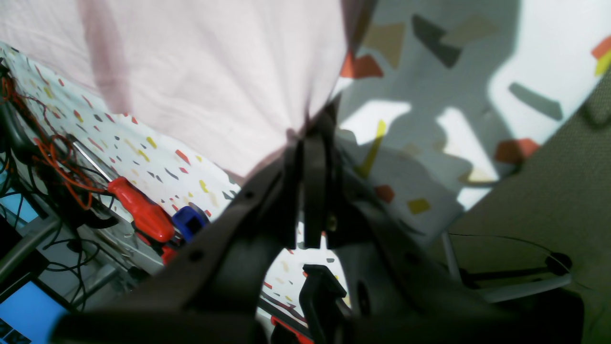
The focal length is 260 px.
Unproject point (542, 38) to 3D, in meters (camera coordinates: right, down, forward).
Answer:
(0.062, -0.036, 0.068)

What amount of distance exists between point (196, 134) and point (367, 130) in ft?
0.413

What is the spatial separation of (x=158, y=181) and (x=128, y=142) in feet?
0.155

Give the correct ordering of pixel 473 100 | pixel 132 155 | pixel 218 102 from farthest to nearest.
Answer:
pixel 132 155
pixel 218 102
pixel 473 100

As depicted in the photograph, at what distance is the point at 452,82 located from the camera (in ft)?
0.280

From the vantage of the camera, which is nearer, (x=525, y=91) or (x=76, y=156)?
(x=525, y=91)

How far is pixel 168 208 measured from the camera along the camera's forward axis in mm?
302

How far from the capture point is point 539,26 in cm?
6.7

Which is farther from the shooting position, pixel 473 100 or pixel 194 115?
pixel 194 115

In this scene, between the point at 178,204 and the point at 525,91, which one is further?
the point at 178,204

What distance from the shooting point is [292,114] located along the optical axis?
0.128m

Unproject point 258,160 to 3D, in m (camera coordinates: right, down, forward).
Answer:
(-0.034, -0.009, 0.170)

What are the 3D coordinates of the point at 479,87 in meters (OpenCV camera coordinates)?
(0.054, -0.028, 0.083)

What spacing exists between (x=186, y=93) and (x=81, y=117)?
0.599ft

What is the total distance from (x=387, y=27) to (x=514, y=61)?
39 mm

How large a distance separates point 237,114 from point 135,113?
107mm

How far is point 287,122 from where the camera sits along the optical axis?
134 millimetres

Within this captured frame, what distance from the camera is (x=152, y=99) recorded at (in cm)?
17.9

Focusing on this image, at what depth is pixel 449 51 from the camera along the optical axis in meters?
0.080

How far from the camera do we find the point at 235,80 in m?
0.136

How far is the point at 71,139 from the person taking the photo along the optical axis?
0.314m

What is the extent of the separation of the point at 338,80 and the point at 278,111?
40mm

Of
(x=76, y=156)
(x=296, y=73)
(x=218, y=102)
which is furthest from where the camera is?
(x=76, y=156)
